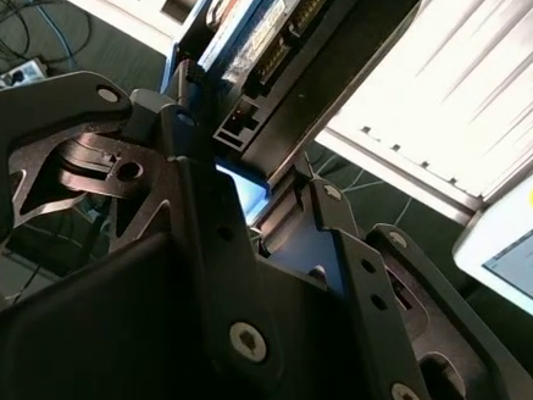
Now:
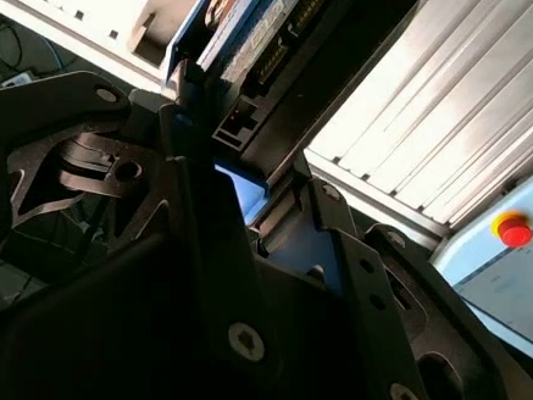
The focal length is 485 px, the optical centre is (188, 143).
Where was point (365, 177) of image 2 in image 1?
[396, 147]
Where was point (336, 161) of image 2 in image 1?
[365, 130]
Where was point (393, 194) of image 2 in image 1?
[424, 165]
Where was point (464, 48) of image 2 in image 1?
[504, 8]
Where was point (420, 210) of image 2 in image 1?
[452, 182]
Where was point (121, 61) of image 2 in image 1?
[144, 24]
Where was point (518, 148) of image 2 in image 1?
out of view
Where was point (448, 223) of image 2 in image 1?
[481, 196]
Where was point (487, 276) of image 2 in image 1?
[522, 250]
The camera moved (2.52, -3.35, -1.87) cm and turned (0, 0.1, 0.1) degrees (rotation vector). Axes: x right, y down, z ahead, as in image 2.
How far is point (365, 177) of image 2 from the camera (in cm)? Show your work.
Same point in image 1: (396, 147)
Lens distortion: small
Corrected for the turn = (396, 147) rotated by (0, -0.1, -0.1) degrees = (395, 147)
Parallax in x = 395 - 365 = 30 px
Pixels from centre = 395 - 188 = 207 px
Depth = (focal length · move right - pixels from centre · move ahead) / parallax = (485 · 2.52 - 207 · (-1.87)) / 30 = (1222.2 - (-387.09)) / 30 = 1609.29 / 30 = 53.6 cm
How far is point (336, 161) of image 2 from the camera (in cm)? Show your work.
Same point in image 1: (365, 130)
Lens distortion: small
Corrected for the turn = (365, 130) rotated by (0, -0.1, -0.1) degrees = (364, 130)
Parallax in y = 130 - 161 = -31 px
Pixels from centre = 130 - 143 = -13 px
Depth = (focal length · move down - pixels from centre · move ahead) / parallax = (485 · (-3.35) - (-13) · (-1.87)) / (-31) = (-1624.75 - 24.31) / (-31) = -1649.06 / (-31) = 53.2 cm
